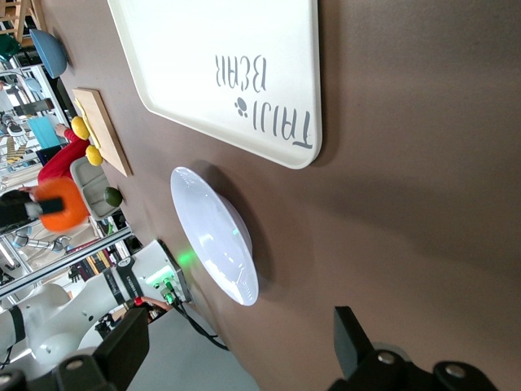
Please estimate how far the plate at <215, 236> lies ahead of the gripper tips along its pointing axis. Tell me briefly.
Around 33.8 centimetres forward.
The gripper needs to line up with the plate at <215, 236>; what side-to-side move does that take? Tell me briefly.
Close to 6.1 centimetres left.
